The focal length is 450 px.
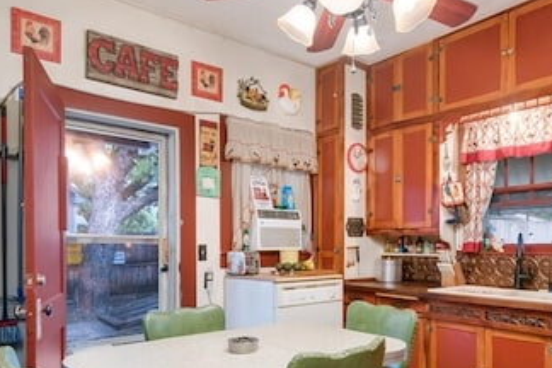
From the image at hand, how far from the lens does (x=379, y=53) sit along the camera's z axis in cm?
401

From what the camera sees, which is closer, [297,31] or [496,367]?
[297,31]

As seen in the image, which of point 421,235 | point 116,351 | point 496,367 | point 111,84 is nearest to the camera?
point 116,351

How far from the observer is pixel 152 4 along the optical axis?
330 cm

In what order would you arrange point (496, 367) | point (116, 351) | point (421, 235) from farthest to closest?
1. point (421, 235)
2. point (496, 367)
3. point (116, 351)

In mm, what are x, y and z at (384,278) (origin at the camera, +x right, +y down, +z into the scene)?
(967, 859, 3850)

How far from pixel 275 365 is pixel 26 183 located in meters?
1.34

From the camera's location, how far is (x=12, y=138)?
2.74m

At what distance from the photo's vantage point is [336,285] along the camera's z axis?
3617 millimetres

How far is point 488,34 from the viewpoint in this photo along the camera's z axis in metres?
3.34

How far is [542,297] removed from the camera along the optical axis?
2.74m

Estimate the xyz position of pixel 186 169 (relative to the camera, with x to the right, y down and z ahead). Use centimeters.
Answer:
(-68, -8, 349)

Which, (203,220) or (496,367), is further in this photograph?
(203,220)

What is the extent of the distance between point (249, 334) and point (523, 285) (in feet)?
7.35

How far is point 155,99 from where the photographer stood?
11.1 ft

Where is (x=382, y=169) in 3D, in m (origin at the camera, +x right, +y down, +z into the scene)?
(0.97, -0.10, 4.04)

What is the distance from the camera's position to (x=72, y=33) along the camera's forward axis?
9.97 ft

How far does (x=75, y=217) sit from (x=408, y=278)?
2.82 meters

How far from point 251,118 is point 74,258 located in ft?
5.83

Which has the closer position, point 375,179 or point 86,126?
point 86,126

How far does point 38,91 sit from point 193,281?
5.90 ft

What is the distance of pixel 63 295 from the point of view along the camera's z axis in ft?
8.36

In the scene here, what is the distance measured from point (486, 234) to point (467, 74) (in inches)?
48.7
